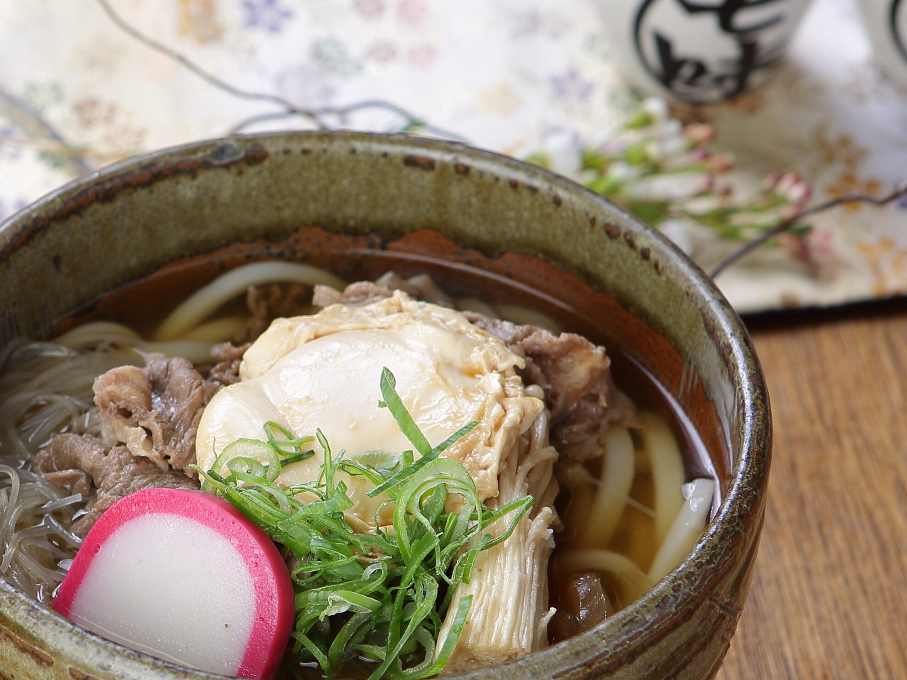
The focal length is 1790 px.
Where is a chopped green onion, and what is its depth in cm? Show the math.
Pixel: (377, 564)
Opposite edges: (264, 426), (459, 637)
Apparent span = √((459 − 264)² + (637 − 426)²) = 287 px
Actual span ≈ 5.5 cm
Depth = focal length × actual span / apparent span = 1790 × 5.5 / 287 = 34.3 cm
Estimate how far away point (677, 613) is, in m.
0.306
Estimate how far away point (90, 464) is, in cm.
38.7
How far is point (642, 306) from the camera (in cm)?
38.7
